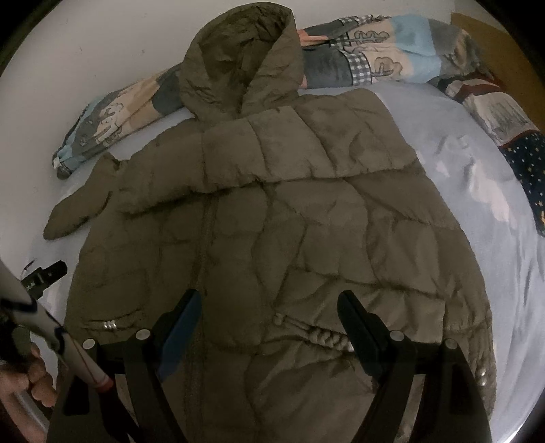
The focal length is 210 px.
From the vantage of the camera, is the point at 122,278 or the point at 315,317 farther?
the point at 122,278

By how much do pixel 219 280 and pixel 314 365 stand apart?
98 millimetres

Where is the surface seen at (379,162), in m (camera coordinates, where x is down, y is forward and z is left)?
(-0.079, 0.195, -0.121)

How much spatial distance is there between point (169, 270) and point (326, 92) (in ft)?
1.591

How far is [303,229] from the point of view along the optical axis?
0.173 meters

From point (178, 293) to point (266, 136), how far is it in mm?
201

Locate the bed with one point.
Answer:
[477, 211]

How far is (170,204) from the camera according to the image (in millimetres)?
229

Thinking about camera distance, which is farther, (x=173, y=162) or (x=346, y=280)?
(x=173, y=162)

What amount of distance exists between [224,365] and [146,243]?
0.153 m

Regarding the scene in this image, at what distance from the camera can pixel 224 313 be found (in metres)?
0.148

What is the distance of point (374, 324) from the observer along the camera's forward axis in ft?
0.247

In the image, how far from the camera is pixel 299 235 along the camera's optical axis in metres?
0.171

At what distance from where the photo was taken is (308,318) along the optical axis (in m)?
0.137

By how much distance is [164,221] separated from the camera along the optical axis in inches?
8.50

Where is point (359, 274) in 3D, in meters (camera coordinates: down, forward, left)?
(0.030, 0.147, -0.069)

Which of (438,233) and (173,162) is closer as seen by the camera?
(438,233)

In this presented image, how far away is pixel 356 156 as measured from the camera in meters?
0.198
